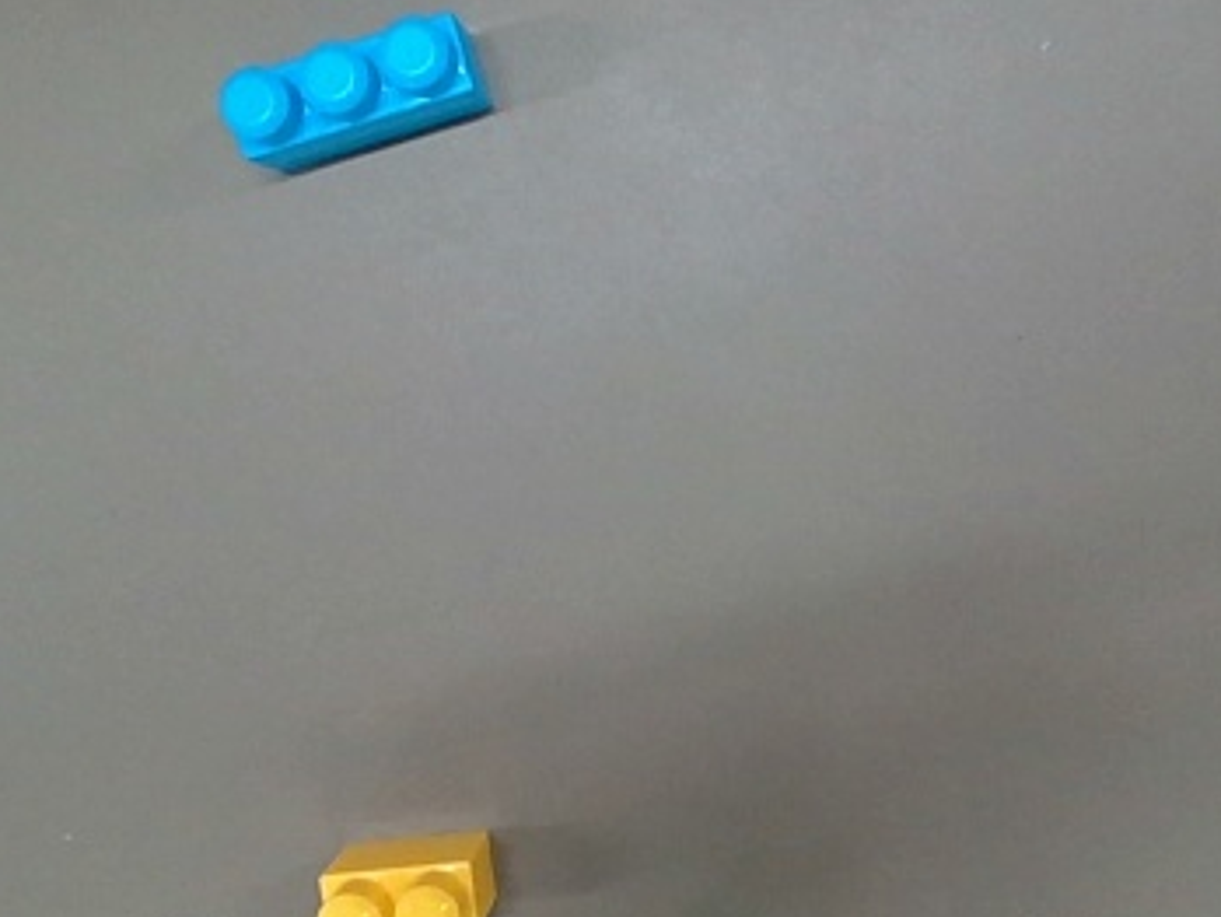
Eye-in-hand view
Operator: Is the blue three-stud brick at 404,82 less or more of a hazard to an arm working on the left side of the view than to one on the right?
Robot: more
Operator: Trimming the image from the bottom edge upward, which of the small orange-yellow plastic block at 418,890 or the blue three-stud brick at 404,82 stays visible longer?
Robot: the blue three-stud brick
